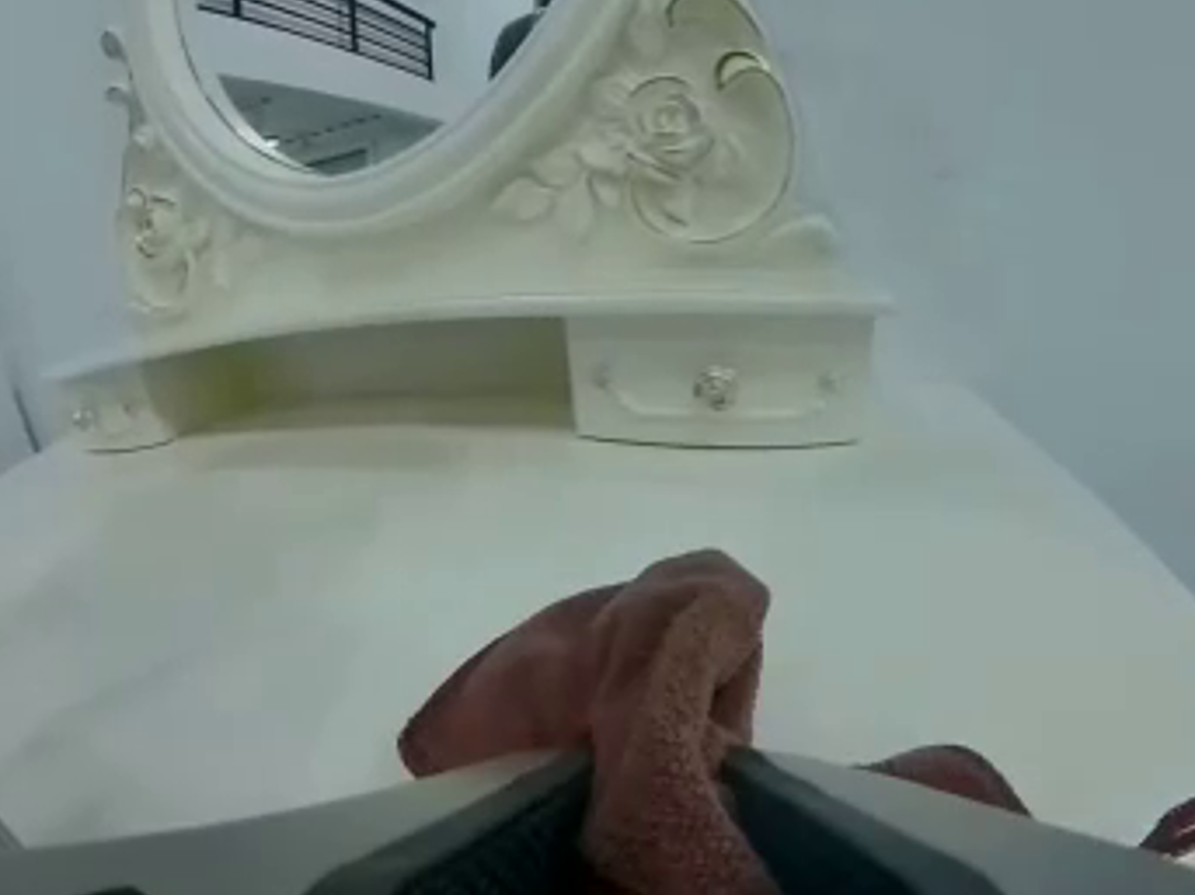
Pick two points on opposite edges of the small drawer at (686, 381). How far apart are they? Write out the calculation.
True size ≈ 16.7 cm
Edge pixels: (573, 381), (865, 381)
Size in the image = 865 - 573 = 292 px
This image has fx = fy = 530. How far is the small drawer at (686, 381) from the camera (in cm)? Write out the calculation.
Depth = focal length * true size / size in the image = 530 * 16.7 / 292 = 30.3 cm
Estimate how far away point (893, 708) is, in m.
0.142
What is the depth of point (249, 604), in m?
0.199
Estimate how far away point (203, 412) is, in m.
0.400
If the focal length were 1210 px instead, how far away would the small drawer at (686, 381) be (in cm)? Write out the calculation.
Depth = focal length * true size / size in the image = 1210 * 16.7 / 292 = 69.2 cm
